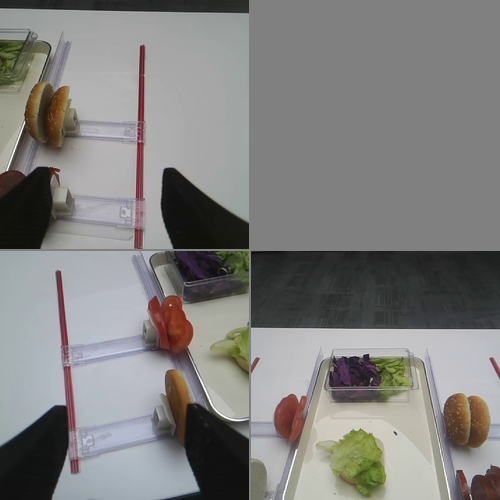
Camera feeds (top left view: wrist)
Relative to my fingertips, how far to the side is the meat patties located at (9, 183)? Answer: About 117 millimetres to the left.
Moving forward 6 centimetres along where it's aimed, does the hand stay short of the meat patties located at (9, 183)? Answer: yep
